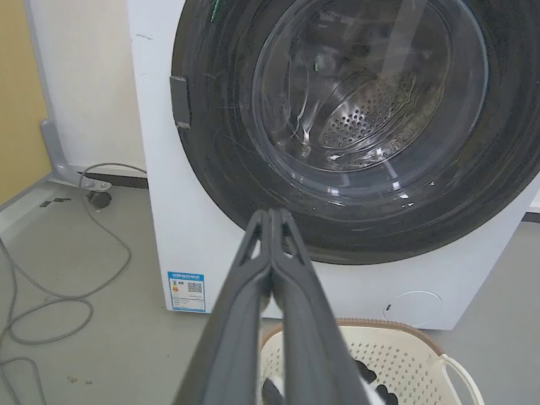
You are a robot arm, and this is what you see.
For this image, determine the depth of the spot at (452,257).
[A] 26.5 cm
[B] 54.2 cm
B

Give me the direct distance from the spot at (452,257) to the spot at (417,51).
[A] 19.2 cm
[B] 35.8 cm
B

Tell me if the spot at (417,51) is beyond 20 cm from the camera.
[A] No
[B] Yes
B

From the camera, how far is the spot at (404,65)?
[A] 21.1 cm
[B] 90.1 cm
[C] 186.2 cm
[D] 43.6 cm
D

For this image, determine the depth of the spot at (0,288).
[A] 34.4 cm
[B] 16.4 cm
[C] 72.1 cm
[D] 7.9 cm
C

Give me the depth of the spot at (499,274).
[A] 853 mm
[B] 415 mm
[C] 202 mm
A

